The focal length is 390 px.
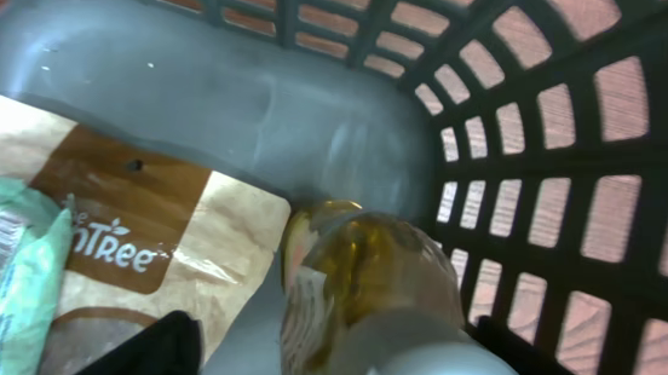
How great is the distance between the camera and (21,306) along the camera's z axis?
14.8 cm

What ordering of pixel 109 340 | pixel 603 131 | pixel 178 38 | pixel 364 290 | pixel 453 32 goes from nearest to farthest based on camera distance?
1. pixel 364 290
2. pixel 603 131
3. pixel 453 32
4. pixel 109 340
5. pixel 178 38

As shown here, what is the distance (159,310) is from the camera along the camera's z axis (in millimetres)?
173

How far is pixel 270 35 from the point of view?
0.190 metres

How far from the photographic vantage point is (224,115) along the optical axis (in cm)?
20.9

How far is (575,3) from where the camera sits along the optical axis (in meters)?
0.107

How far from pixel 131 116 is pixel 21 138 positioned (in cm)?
4.8

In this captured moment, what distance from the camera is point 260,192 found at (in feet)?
0.669

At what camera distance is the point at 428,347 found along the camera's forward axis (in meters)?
0.059

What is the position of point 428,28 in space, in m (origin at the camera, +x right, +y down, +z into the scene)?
(0.036, -0.061, 0.151)

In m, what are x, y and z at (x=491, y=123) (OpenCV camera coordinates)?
(0.065, -0.026, 0.162)

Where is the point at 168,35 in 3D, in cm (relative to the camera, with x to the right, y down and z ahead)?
(-8.5, -7.8, 20.2)

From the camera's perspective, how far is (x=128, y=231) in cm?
17.3

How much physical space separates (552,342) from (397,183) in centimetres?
11.8

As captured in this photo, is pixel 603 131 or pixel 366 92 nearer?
pixel 603 131

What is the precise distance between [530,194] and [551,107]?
1.20 inches

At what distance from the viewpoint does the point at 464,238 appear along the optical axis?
0.571 feet

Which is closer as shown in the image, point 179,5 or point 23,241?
point 23,241

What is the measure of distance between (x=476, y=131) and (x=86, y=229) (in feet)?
0.569

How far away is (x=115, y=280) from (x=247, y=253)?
0.190 feet

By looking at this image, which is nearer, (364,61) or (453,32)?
(453,32)

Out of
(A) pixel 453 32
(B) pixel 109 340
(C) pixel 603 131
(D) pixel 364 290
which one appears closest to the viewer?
(D) pixel 364 290

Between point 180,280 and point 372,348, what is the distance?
139mm
